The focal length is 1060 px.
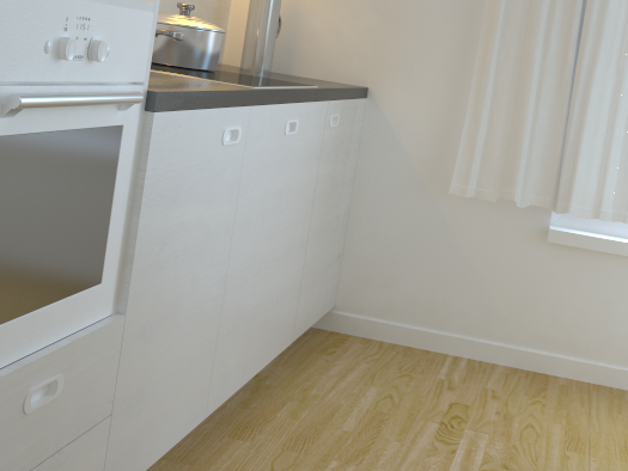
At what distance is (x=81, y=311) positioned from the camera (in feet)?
6.59

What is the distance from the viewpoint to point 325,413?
3256mm

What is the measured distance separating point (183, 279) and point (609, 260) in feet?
6.47

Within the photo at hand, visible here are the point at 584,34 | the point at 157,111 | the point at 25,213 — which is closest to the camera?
the point at 25,213

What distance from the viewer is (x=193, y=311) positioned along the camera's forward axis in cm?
255

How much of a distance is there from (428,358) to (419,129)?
85 cm

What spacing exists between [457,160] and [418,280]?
50cm

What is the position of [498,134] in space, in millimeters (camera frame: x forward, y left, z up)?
(3811, -671, 366)

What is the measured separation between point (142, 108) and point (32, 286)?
0.45 metres

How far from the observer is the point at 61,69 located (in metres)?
1.74

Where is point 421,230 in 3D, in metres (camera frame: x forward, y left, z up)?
(4.02, -0.41, 0.02)

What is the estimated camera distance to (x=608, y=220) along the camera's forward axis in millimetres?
3712

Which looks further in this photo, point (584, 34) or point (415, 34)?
point (415, 34)

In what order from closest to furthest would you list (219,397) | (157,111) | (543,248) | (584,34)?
1. (157,111)
2. (219,397)
3. (584,34)
4. (543,248)

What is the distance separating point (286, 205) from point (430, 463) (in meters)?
0.84

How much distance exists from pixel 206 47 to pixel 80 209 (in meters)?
1.36

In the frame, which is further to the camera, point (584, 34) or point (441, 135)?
point (441, 135)

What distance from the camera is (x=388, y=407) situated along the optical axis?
11.1 feet

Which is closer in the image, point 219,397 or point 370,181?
point 219,397

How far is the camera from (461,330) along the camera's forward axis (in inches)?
159

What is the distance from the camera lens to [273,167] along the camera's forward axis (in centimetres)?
296

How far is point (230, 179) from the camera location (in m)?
2.62

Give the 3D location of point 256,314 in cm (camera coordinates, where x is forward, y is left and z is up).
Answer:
(309, 16, -22)
